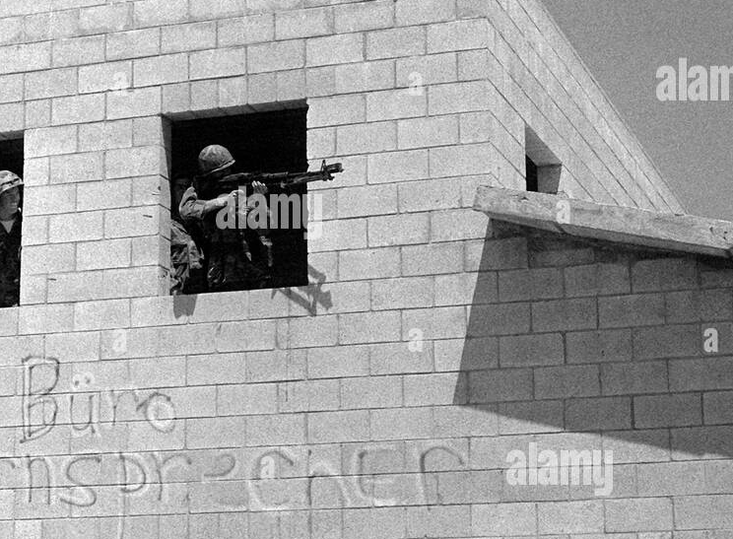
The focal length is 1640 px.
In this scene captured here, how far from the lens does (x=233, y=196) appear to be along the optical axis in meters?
17.0

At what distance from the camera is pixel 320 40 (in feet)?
55.3

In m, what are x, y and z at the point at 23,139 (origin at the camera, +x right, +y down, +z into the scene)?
(-3.81, -1.44, 17.98)

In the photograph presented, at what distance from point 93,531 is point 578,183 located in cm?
766

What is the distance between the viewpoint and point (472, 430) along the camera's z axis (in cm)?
1564

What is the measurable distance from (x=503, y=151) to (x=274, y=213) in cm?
242

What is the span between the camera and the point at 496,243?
624 inches

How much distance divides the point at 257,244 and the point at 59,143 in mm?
2401

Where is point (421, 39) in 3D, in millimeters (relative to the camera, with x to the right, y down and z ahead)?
(548, -2309, 16516)

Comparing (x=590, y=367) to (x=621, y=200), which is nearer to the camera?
(x=590, y=367)

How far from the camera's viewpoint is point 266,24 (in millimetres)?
17062

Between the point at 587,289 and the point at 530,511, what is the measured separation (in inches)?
84.5

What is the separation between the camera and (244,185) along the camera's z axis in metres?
17.0

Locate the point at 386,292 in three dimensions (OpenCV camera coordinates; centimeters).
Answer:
(20, 22, 1612)

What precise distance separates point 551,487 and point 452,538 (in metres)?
1.06

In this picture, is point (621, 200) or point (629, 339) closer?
point (629, 339)

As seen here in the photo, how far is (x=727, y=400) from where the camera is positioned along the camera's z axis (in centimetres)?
1500

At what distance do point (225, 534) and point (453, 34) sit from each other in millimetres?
5456

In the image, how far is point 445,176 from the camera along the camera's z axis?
53.0ft

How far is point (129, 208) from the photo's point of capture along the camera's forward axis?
1697 centimetres

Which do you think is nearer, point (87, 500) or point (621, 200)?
point (87, 500)
